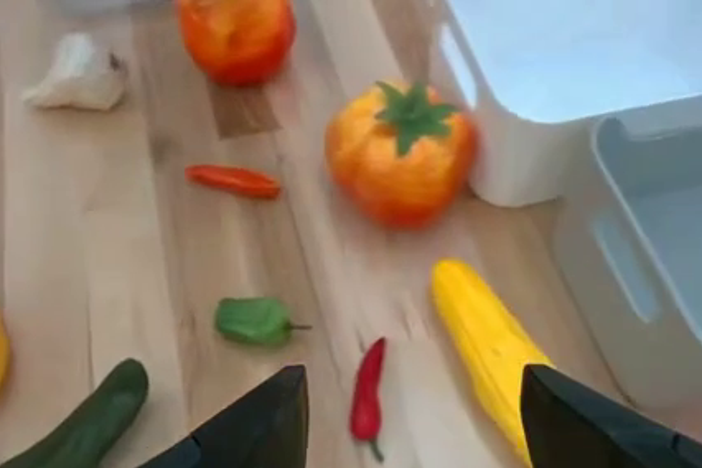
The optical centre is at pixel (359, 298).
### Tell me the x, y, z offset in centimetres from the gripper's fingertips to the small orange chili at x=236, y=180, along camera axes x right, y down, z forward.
(-8.7, -8.9, 20.7)

